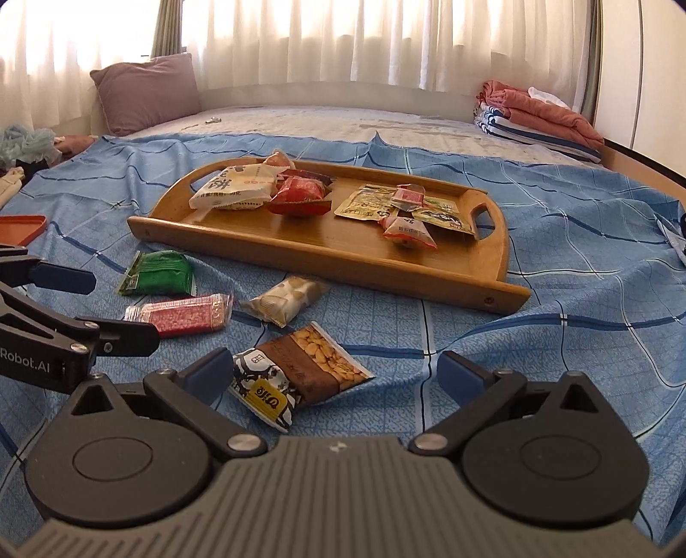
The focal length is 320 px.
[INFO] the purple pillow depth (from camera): 1.146 m.
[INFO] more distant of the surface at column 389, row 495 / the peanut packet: The peanut packet.
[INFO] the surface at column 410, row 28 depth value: 1.194 m.
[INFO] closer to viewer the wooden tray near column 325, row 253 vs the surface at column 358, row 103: The wooden tray near column 325, row 253.
